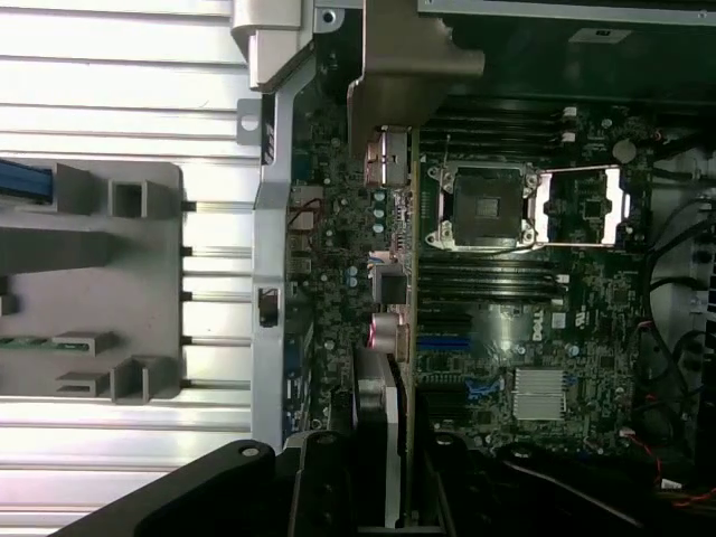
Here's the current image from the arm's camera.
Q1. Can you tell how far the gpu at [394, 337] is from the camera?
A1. 0.140 metres.

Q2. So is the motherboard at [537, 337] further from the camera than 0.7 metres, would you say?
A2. No.

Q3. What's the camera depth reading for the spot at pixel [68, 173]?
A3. 0.350 metres.

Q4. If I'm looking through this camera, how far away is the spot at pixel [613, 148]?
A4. 0.367 metres.

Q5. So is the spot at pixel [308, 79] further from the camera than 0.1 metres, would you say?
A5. Yes.

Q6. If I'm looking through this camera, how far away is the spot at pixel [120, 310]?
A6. 0.386 metres.

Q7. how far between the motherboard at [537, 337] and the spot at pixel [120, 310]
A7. 0.365 metres.

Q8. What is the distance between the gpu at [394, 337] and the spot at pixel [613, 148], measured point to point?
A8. 0.330 metres.

